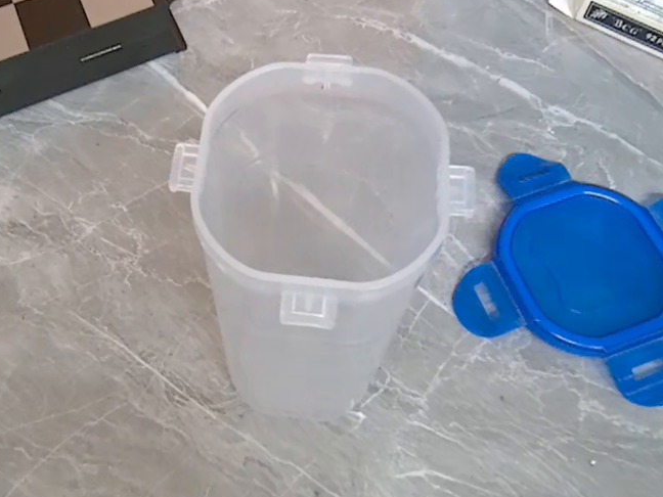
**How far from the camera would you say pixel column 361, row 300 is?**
7.6 inches

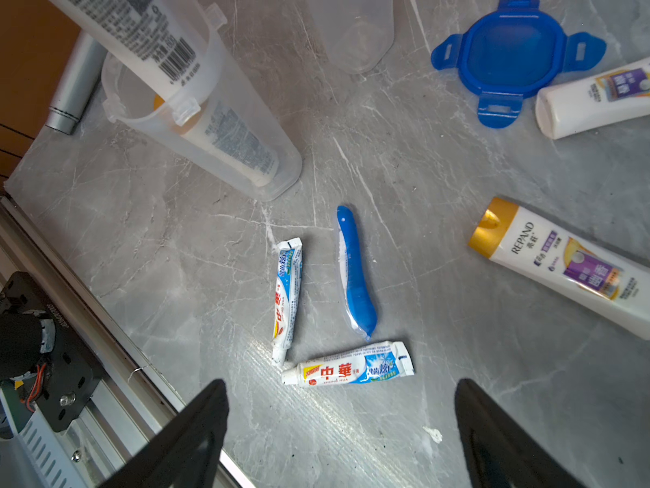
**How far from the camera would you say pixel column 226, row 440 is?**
9.8 inches

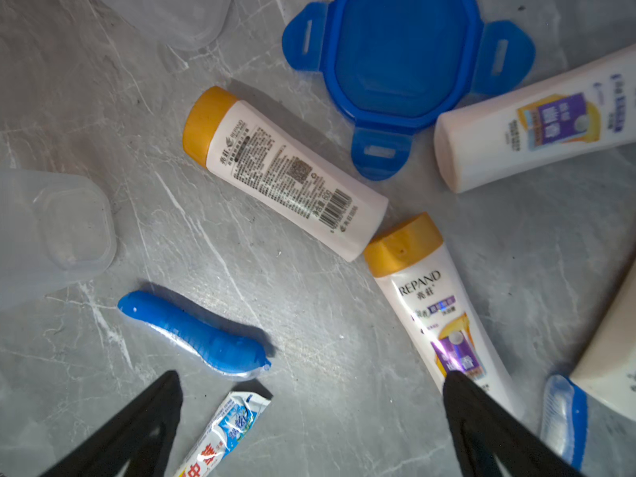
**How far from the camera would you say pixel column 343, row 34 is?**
5.9 inches

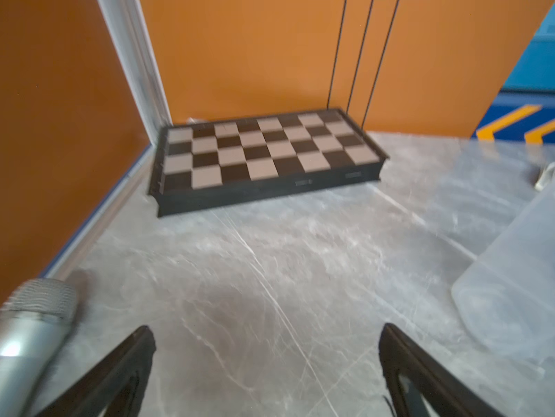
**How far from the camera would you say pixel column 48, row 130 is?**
10.9 inches

